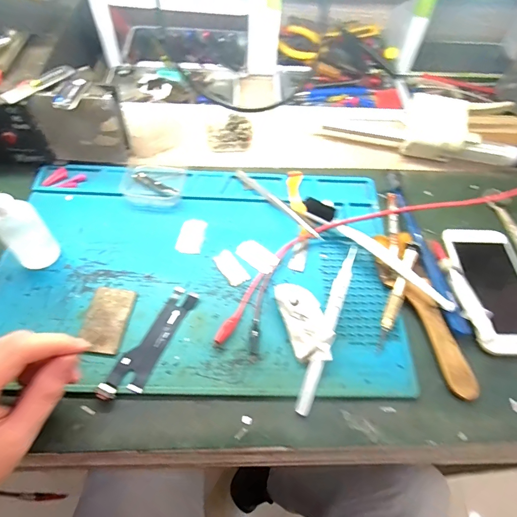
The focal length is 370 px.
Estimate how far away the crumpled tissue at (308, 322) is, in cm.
32.6
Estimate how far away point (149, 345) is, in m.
0.312
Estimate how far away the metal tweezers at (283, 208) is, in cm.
40.4
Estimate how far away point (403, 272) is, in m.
0.355
